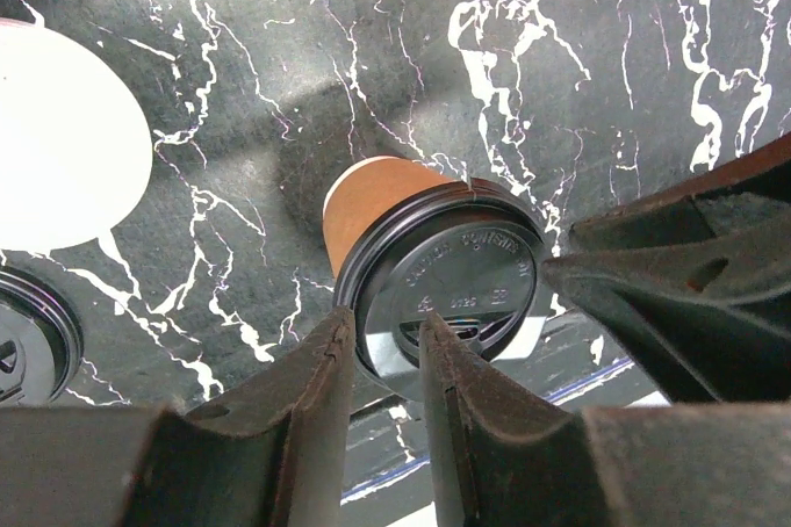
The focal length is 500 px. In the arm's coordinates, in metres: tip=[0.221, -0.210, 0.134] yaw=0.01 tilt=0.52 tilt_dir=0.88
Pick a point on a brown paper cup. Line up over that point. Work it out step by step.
Brown paper cup: pixel (382, 180)
Where the gripper would land: (367, 285)
Offset right in the image ≈ 0.023 m
Offset up in the image ≈ 0.016 m
Image right, in the arm's axes = (cos(yaw), sin(yaw)) = (cos(0.01), sin(0.01)) = (1.000, 0.010)
Image up, in the arm's axes = (-sin(yaw), cos(yaw)) = (-0.010, 1.000)
Move = offset right × image right + offset up × image up = 0.023 × (1.000, 0.010) + 0.016 × (-0.010, 1.000) = (0.023, 0.016) m
New position = tip + move = (0.221, -0.210) + (0.023, 0.016) = (0.244, -0.194) m
Distance to move = √(0.023² + 0.016²) = 0.028 m
Already lined up (within 0.02 m)? 0.028 ≥ 0.02, so no
